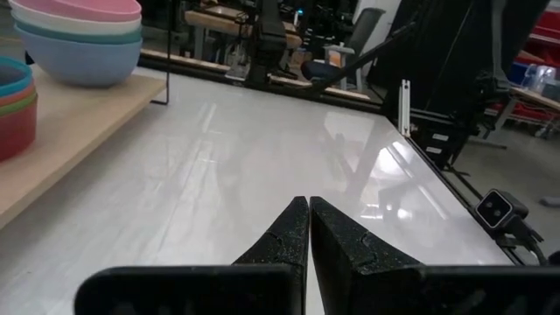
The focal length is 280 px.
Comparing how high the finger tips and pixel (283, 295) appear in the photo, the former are higher.
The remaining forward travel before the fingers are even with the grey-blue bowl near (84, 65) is 302 mm.
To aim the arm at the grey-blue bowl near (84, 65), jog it 279 mm left and 47 mm up.
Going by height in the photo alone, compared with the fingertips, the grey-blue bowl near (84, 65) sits higher.
